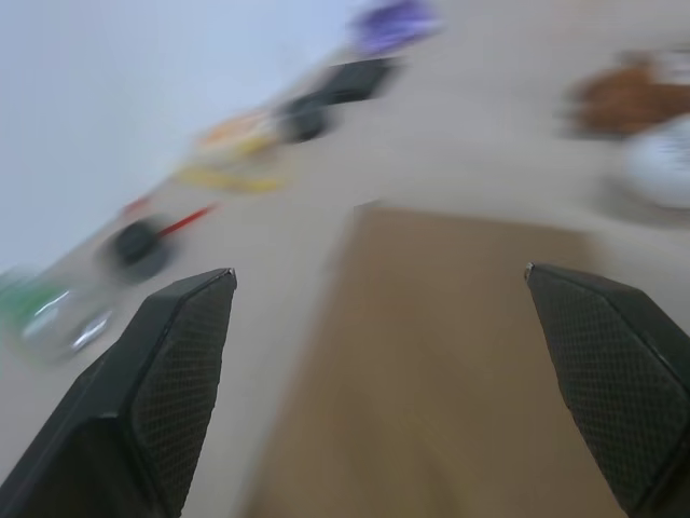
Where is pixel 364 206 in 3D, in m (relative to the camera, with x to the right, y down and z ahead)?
(0.018, -0.048, 0.393)

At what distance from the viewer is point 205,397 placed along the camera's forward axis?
7.9cm

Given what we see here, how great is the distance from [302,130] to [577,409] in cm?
49.5

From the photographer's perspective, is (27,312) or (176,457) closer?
(176,457)

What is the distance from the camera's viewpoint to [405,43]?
0.663 metres

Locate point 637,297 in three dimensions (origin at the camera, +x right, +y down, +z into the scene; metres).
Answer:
(0.051, 0.007, 0.073)

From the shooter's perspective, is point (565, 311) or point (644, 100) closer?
point (565, 311)

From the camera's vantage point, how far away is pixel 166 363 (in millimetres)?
64

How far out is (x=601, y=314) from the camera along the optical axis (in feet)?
0.240

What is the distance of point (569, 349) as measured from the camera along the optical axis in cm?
8.4

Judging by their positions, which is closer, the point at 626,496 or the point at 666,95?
the point at 626,496

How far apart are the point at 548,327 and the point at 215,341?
71 mm

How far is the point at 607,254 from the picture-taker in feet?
0.875

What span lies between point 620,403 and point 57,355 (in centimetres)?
45.7

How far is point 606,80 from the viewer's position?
1.188ft

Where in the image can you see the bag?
(453, 356)

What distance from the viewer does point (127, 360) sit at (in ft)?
0.200
